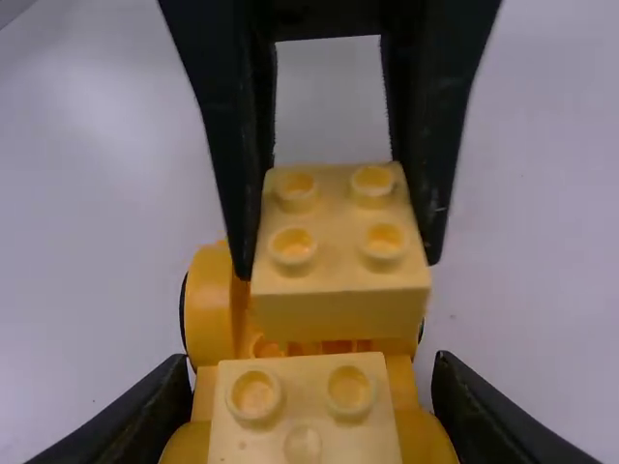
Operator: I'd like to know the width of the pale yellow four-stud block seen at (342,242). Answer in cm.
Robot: about 3.3 cm
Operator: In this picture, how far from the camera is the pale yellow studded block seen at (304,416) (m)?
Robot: about 0.065 m
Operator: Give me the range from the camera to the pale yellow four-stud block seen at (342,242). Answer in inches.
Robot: about 2.9 in
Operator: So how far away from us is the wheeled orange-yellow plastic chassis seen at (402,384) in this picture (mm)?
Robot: about 83 mm
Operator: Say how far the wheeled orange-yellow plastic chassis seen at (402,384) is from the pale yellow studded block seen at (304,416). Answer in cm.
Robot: about 2.8 cm
